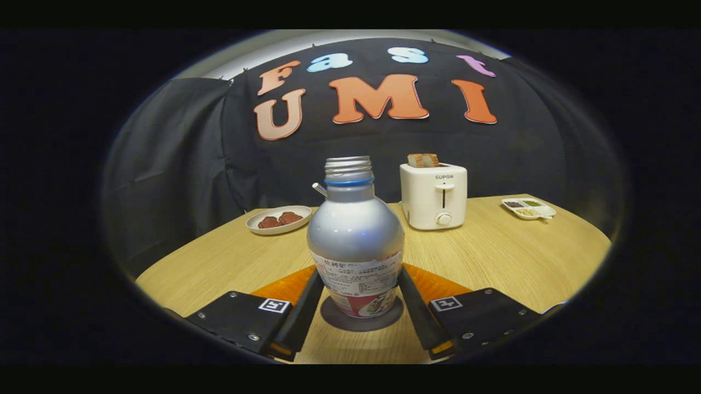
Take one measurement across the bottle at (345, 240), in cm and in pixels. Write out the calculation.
Physical size ≈ 6.0 cm
Endpoints: (311, 254), (399, 219)
Size in pixels = √((399 − 311)² + (254 − 219)²) = 95 px
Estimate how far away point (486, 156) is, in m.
0.569
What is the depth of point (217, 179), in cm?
88.8
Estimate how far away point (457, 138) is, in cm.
58.4
